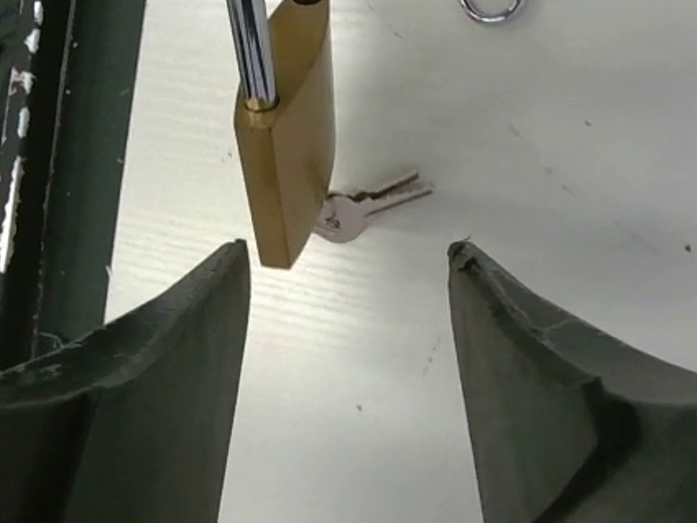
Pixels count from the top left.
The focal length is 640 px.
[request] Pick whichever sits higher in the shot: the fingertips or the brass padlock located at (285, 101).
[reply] the brass padlock located at (285, 101)
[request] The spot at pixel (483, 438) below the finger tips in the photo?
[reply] yes
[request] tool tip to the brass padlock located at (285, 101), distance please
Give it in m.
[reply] 0.038
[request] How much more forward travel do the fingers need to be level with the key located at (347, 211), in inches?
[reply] 2.3
